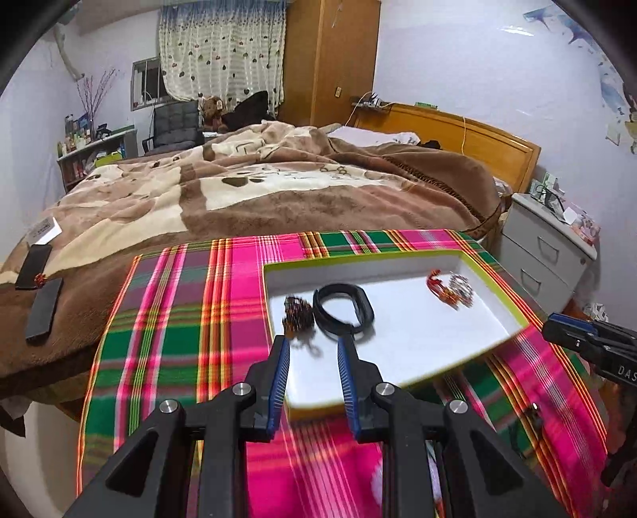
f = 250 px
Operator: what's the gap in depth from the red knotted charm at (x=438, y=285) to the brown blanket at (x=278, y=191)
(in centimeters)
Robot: 34.3 cm
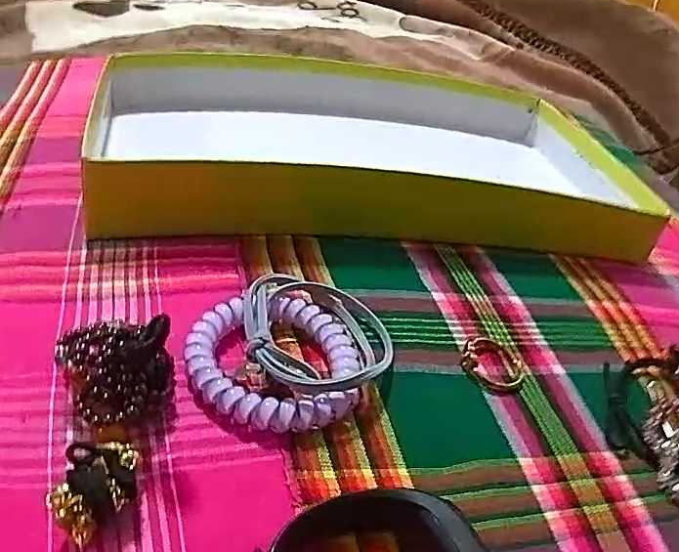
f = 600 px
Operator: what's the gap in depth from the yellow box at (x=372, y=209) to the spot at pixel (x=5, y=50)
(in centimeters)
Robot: 35.3 cm
